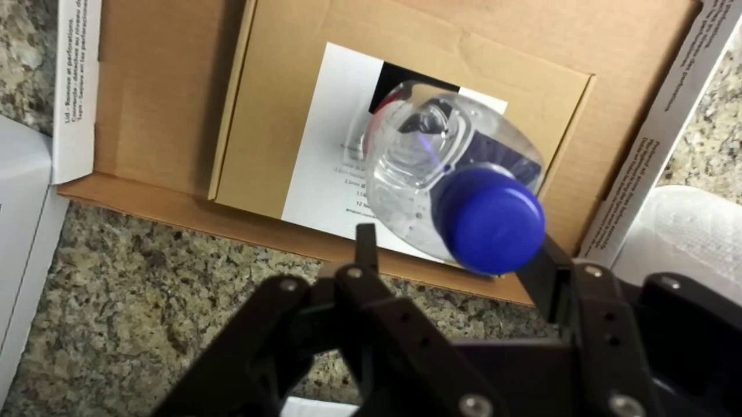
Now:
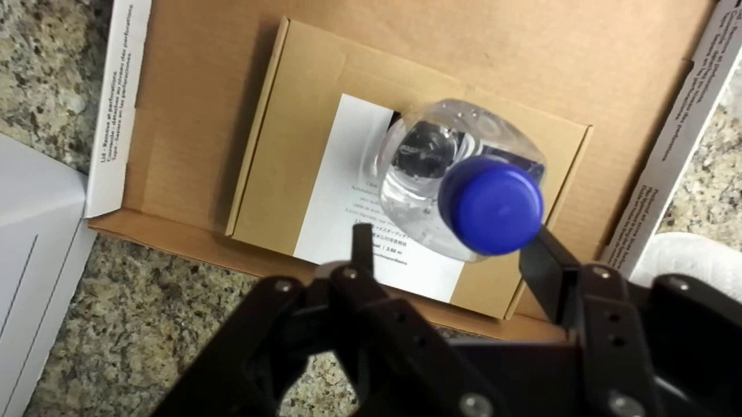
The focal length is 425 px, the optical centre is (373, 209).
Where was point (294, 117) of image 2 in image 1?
[276, 69]
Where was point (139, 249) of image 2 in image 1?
[116, 216]
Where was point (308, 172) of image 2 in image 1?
[293, 130]
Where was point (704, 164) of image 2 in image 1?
[705, 114]
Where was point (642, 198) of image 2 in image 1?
[642, 151]
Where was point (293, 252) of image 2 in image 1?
[281, 216]
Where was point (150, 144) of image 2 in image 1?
[119, 102]
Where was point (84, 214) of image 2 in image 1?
[52, 180]
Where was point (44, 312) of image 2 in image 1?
[20, 284]
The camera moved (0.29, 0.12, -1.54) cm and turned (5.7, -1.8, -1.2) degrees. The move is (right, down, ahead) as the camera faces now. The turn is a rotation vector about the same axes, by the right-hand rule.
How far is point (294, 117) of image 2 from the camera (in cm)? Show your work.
Match in image 1: (276, 69)
Lens distortion: small
With the camera's turn undone = (276, 69) rotated by (-5.7, 1.8, 1.2) degrees = (295, 113)
Shift in y = 113 − 117 = -4 px, too small to triangulate
Depth by eye ≈ 30.0 cm
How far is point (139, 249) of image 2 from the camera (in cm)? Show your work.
Match in image 1: (116, 216)
Lens distortion: small
With the camera's turn undone = (116, 216) rotated by (-5.7, 1.8, 1.2) degrees = (132, 253)
Shift in x = 132 − 139 = -7 px, too small to triangulate
Depth by eye ≈ 35.3 cm
